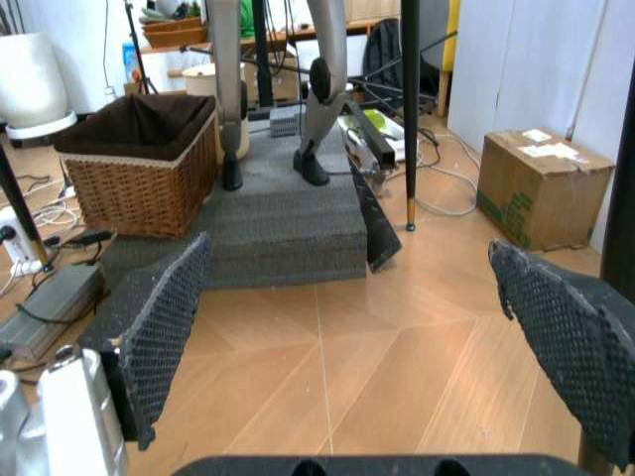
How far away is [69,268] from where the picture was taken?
3.233ft

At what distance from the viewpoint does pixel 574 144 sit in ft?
3.31

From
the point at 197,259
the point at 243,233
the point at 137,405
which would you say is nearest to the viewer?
the point at 137,405

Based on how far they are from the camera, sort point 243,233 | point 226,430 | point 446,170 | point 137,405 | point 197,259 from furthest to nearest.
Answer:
point 446,170 → point 243,233 → point 226,430 → point 197,259 → point 137,405

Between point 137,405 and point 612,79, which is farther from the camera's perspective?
point 612,79

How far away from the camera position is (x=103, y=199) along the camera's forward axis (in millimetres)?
895

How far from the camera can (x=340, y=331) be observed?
31.93 inches

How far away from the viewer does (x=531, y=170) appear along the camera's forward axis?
3.042 ft

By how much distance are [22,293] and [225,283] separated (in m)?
0.66

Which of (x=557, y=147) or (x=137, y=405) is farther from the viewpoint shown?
(x=557, y=147)

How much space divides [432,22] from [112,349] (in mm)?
2196

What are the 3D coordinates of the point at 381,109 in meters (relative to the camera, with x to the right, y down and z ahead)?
(0.414, -0.601, 2.005)

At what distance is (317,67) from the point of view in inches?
36.66

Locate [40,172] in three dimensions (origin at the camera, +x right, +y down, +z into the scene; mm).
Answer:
(-1549, -274, 1776)

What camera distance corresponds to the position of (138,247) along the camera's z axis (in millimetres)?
935

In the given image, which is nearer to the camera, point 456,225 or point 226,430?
point 226,430

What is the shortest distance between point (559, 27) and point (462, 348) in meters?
0.88

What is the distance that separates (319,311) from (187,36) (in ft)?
5.97

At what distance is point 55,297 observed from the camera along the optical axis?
2.915 feet

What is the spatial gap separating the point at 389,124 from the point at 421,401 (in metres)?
1.29

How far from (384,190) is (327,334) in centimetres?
66.9

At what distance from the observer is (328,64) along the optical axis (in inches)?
35.55

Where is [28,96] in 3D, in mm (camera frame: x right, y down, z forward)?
(-1811, -663, 1993)
